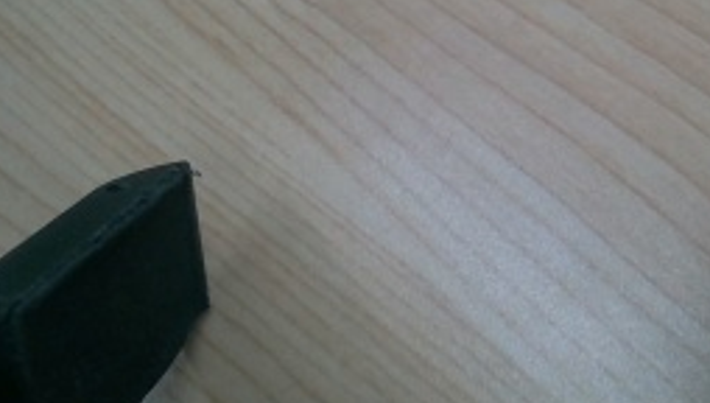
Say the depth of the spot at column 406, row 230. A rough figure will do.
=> Approximately 10 cm.
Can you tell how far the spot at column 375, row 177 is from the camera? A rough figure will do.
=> Close to 11 cm.
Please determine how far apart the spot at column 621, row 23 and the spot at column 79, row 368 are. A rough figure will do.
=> About 10 cm, straight-line.
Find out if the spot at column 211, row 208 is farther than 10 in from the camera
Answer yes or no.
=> no
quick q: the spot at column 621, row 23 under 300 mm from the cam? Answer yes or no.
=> yes
